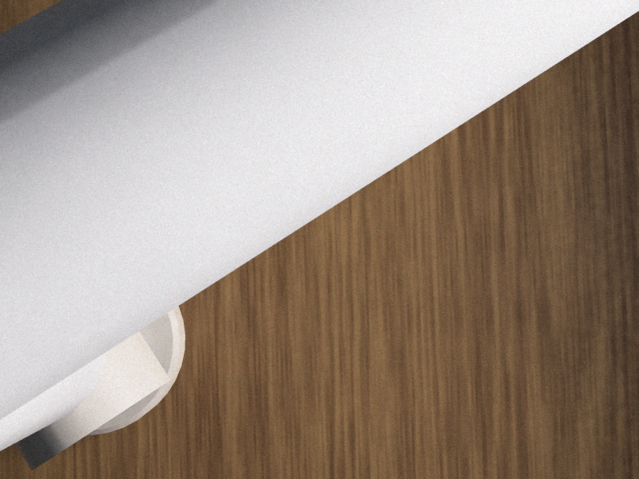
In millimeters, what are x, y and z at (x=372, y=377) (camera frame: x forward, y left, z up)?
(662, -41, -105)

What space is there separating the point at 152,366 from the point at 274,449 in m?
0.16

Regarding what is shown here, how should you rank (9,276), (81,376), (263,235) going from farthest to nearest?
(81,376)
(263,235)
(9,276)

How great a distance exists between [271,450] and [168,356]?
0.11m

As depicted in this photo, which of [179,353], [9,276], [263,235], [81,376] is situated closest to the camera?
[9,276]

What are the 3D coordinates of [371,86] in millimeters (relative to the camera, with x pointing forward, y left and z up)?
(197, -12, 35)

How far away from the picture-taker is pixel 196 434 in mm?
660

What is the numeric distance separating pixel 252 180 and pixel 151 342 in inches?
17.94

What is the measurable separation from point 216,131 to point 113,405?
1.190 ft

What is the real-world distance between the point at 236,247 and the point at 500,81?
0.08m

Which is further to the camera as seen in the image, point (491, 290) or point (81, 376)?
point (491, 290)

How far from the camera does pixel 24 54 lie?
187 millimetres

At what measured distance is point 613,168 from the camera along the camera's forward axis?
0.67 metres

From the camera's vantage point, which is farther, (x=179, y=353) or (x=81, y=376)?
(x=179, y=353)

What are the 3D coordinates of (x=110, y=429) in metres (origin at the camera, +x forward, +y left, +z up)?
(0.627, 0.151, -0.137)

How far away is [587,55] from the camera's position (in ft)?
2.21

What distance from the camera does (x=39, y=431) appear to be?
0.51 m

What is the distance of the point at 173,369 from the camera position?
2.066 feet

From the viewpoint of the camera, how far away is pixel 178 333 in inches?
24.88

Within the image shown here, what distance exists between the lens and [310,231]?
66.7 cm

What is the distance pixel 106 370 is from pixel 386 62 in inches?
14.57

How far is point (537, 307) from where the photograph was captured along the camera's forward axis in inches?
26.15

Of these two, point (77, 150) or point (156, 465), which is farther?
point (156, 465)
